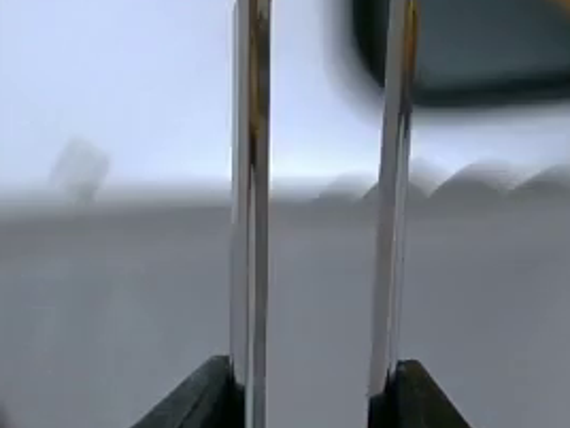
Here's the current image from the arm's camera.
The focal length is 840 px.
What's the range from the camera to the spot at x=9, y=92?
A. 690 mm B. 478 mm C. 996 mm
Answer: B. 478 mm
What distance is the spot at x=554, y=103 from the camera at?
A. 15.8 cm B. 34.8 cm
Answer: B. 34.8 cm
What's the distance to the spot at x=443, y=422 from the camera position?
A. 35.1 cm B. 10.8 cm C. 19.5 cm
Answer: B. 10.8 cm
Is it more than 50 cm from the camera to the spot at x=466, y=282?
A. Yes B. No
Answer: B. No
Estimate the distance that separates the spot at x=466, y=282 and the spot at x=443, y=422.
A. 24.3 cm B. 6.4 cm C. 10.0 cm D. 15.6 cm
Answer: A. 24.3 cm
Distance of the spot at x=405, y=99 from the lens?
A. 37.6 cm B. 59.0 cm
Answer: A. 37.6 cm
